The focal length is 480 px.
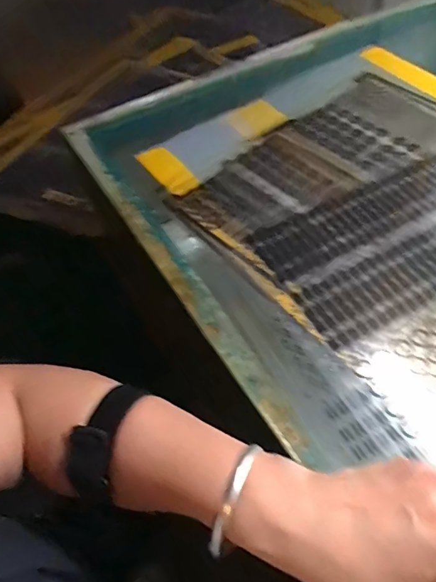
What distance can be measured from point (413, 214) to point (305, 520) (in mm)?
300

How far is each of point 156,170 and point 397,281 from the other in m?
0.27

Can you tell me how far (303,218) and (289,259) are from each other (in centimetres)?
5.0

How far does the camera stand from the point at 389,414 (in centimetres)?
30.0

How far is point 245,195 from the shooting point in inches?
17.70

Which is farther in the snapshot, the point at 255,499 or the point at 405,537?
the point at 255,499

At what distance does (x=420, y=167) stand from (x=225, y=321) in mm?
246

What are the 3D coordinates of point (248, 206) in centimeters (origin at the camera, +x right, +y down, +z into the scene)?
(2.9, -7.4, 44.0)

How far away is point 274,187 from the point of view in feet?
1.49

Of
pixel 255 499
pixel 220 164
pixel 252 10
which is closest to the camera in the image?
pixel 255 499

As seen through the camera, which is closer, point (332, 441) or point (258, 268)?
point (332, 441)

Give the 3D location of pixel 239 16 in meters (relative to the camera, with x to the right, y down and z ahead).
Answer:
(0.056, -0.653, 1.208)

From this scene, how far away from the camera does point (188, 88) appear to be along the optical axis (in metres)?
0.57

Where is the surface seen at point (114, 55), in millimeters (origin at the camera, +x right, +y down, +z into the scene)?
(-213, -485, 1058)

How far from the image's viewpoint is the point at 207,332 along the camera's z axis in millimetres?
365

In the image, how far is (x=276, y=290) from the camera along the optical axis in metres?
0.38

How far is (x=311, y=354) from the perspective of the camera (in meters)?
0.34

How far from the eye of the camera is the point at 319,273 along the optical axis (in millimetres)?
381

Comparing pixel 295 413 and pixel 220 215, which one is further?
pixel 220 215

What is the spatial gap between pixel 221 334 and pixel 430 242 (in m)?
0.19

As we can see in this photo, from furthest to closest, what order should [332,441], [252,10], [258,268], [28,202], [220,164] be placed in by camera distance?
1. [252,10]
2. [28,202]
3. [220,164]
4. [258,268]
5. [332,441]

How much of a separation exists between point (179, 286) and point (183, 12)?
0.97 metres

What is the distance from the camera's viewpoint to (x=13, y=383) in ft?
0.95
